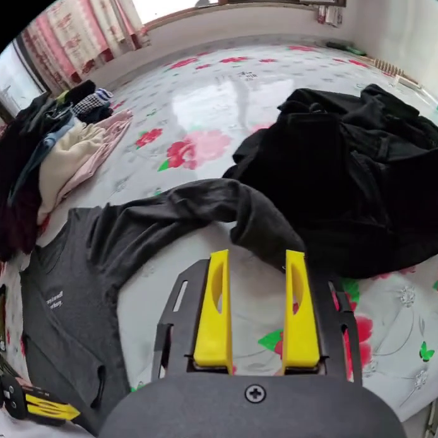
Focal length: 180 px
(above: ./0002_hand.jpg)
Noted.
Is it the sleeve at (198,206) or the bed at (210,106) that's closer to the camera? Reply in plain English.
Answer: The sleeve, I think.
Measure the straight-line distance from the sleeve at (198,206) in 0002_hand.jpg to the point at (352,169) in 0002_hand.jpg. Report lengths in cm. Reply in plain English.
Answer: About 26.5 cm.
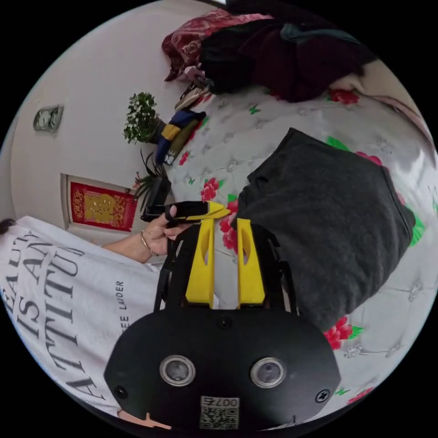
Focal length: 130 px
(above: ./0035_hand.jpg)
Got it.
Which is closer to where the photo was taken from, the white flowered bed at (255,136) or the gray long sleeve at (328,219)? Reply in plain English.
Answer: The gray long sleeve.
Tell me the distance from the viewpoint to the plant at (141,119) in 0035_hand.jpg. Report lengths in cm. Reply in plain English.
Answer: The camera is 74.8 cm from the plant at (141,119) in 0035_hand.jpg.
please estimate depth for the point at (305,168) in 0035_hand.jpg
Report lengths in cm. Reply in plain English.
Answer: It's about 20.2 cm away.
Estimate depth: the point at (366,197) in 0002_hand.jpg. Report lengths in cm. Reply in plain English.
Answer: The point at (366,197) in 0002_hand.jpg sits about 21.4 cm away.
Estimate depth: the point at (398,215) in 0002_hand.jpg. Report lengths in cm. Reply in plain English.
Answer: Roughly 21.4 cm from the viewpoint.
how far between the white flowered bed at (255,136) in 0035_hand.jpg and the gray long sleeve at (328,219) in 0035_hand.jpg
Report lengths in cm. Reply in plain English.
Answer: I'd say 29.8 cm.
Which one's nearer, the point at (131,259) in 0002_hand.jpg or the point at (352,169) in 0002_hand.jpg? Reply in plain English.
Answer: The point at (352,169) in 0002_hand.jpg, by the look of it.
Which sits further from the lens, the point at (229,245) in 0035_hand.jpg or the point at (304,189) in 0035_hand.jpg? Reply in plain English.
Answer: The point at (229,245) in 0035_hand.jpg lies farther out.
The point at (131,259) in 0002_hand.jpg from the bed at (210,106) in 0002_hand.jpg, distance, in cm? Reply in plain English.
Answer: Somewhere around 53.7 cm.
